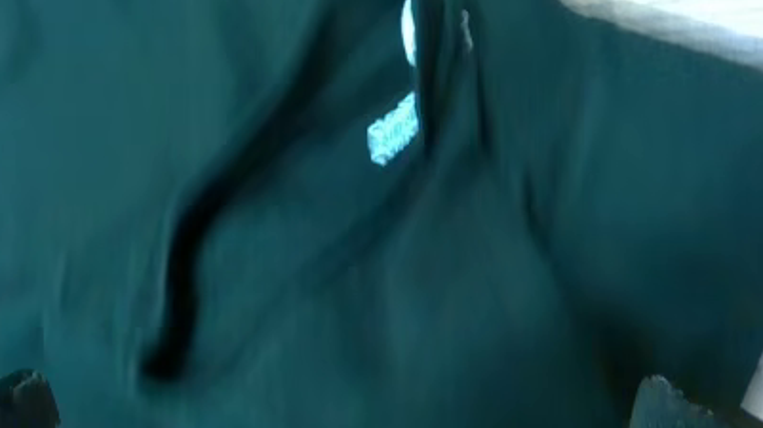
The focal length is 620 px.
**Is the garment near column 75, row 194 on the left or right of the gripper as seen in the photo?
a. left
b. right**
a

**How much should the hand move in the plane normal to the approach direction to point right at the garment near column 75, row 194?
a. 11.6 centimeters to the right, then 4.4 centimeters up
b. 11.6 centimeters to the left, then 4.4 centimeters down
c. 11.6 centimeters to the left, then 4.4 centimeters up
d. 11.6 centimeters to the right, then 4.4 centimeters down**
b

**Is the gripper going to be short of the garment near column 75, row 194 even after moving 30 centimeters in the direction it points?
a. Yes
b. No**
b

